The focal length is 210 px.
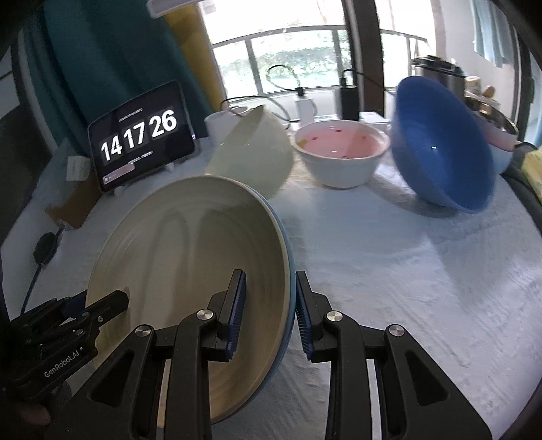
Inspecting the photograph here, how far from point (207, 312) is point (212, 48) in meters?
0.449

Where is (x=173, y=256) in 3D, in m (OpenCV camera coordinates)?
(-0.082, 0.030, 0.166)

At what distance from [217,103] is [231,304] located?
16.52 inches

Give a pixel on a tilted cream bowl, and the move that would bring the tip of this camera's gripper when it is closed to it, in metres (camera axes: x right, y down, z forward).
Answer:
(257, 152), offset (-0.010, -0.099, 0.056)

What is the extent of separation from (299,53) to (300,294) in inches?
77.80

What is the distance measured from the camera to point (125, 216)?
0.174 meters

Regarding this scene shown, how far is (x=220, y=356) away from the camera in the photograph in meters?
0.064

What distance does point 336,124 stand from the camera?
26.8 cm

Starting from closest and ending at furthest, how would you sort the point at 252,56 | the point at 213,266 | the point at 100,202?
the point at 213,266 < the point at 100,202 < the point at 252,56

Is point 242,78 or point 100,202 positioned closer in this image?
point 100,202

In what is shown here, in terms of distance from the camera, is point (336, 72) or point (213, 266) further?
point (336, 72)

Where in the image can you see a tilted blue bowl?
(440, 146)

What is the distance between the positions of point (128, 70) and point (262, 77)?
5.207ft

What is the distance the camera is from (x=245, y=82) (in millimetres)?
1578

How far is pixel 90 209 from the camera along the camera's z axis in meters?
0.346

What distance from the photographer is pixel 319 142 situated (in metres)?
0.273

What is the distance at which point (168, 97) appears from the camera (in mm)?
336

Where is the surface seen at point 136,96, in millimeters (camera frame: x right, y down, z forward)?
(-281, -265, 320)

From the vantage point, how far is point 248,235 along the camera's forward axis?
143 mm
